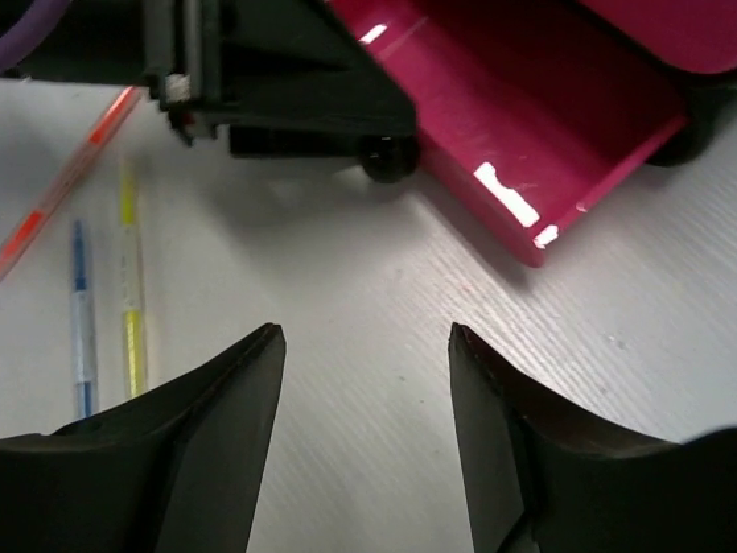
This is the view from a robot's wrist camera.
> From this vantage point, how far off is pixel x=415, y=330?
Close to 24.7 cm.
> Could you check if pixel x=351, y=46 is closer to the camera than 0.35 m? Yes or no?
yes
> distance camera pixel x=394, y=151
Roughly 24.1 cm.
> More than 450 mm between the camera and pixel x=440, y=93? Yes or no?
no
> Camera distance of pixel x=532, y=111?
Maybe 26.2 cm.
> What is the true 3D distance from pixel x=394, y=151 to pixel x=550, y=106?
8.8 cm or so.
